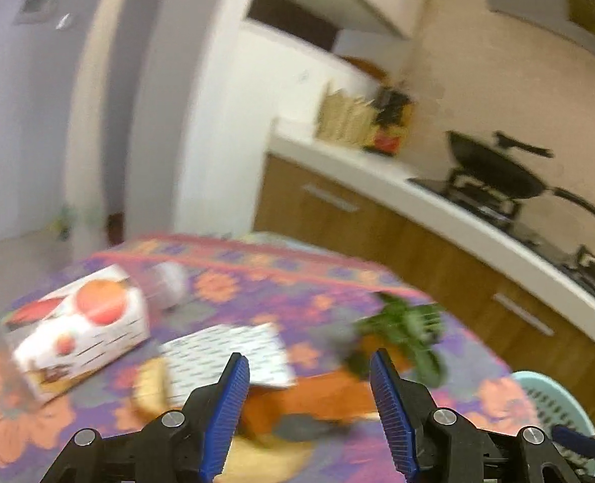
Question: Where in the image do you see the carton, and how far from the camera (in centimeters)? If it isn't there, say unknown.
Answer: (x=78, y=330), 16.7 centimetres

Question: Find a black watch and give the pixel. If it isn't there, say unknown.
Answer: unknown

